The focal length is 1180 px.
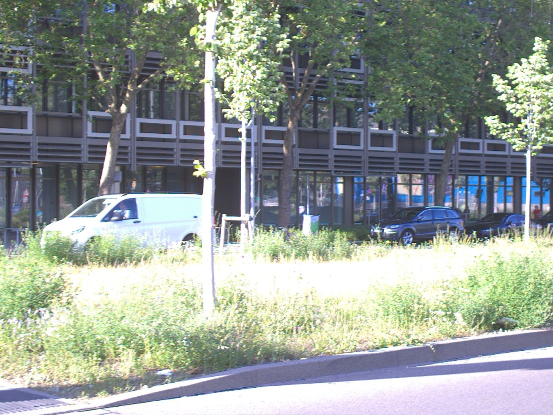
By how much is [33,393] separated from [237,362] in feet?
5.23

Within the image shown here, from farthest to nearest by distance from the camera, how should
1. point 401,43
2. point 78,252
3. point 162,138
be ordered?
point 162,138, point 401,43, point 78,252

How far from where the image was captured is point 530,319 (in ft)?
39.1

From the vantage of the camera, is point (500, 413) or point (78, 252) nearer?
point (500, 413)

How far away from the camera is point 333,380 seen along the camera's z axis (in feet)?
30.8

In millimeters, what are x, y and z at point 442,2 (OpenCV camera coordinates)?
(7707, -9439, 54924)

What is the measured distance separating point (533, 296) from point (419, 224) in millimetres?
40430

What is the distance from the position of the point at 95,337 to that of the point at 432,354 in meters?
2.97

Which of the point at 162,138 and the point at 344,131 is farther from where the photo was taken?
the point at 344,131

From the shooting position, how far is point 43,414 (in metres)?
7.67

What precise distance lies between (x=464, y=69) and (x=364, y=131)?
587 inches

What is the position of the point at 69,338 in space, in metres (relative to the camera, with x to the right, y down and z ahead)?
(-1.65, 1.03, 9.43)

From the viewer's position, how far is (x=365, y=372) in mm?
9691

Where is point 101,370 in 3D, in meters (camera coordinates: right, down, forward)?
(-1.30, 1.21, 8.84)

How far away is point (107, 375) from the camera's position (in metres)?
8.74

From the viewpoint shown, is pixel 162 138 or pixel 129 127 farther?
pixel 162 138

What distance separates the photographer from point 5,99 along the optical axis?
49.6m

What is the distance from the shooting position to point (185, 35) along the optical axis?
45.8 metres

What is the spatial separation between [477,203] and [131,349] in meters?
62.5

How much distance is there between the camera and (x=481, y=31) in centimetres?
5151

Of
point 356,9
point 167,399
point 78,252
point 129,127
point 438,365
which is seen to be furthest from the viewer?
point 129,127

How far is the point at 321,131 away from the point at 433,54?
1467 centimetres

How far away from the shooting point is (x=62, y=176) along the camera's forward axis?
181ft
